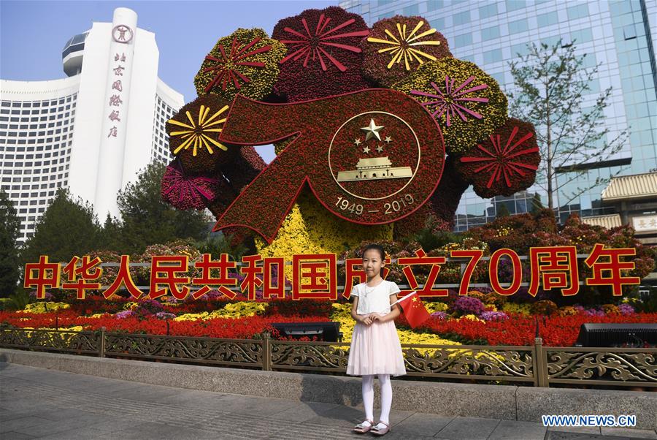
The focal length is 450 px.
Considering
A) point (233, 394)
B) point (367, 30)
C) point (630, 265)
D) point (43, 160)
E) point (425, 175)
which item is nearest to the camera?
point (233, 394)

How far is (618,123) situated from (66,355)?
36794 millimetres

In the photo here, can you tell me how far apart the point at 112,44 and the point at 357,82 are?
60177 millimetres

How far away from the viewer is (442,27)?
4044cm

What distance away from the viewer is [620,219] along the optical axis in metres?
27.3

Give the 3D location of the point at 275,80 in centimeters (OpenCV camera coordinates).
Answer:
(-155, -408, 1318)

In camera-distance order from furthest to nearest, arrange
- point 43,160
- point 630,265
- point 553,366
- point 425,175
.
point 43,160 > point 425,175 > point 630,265 > point 553,366

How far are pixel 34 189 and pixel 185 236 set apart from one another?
61863 mm

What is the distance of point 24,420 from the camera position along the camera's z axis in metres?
3.99

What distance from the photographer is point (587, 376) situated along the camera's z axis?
3.93m

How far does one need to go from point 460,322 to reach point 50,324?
789 centimetres

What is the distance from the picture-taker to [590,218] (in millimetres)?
28547

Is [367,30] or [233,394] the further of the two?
[367,30]

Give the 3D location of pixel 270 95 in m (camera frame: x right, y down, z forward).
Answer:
(-1.78, -3.82, 13.84)

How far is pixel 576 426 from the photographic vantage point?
356 cm

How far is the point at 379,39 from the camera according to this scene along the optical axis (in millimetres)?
12328

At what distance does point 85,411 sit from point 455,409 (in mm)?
3487

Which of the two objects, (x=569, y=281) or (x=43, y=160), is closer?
(x=569, y=281)

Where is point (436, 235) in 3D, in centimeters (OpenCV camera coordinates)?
(278, 40, 1155)

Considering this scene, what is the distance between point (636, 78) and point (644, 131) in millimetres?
4080

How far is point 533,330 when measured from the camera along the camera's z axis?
5820mm

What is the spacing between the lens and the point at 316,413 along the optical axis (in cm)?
412

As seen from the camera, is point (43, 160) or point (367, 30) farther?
point (43, 160)
